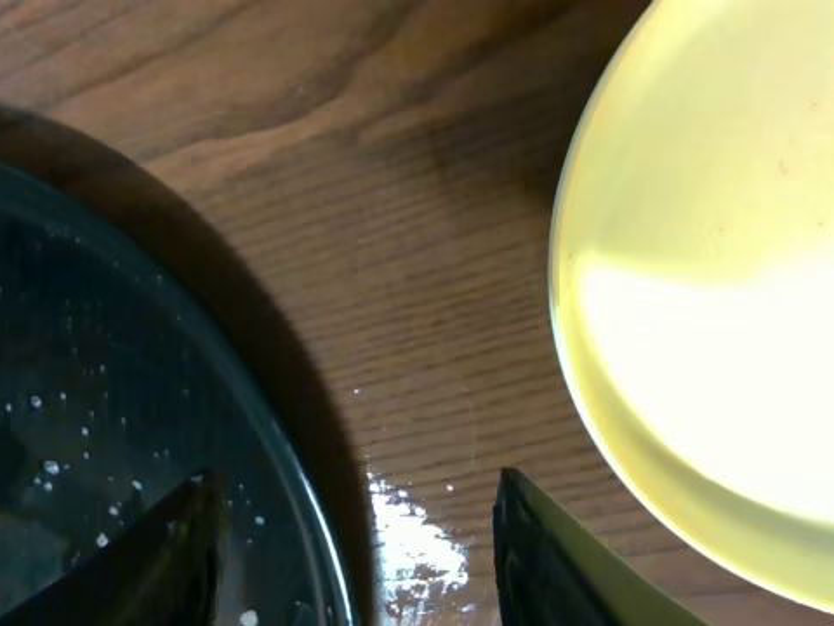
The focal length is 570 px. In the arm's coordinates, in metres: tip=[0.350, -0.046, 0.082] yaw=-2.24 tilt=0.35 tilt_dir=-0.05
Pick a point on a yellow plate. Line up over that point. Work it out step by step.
Yellow plate: pixel (734, 228)
Spot straight below the gripper: (413, 378)
Gap right in the picture ~ 0.086 m
Gap up in the picture ~ 0.049 m
Picture right, in the arm's axes = (cos(yaw), sin(yaw)) = (cos(-2.24), sin(-2.24)) = (-0.620, -0.784)
Picture up, in the arm's axes = (-sin(yaw), cos(yaw)) = (0.784, -0.620)
Move = gap right * picture right + gap up * picture up = 0.086 * (-0.620, -0.784) + 0.049 * (0.784, -0.620) = (-0.015, -0.098) m
Goal = tip + move = (0.350, -0.046) + (-0.015, -0.098) = (0.335, -0.144) m
Length of the move = sqrt((-0.015)**2 + (-0.098)**2) = 0.099 m
Lined up before moving (within 0.02 m)? 0.099 >= 0.02, so no
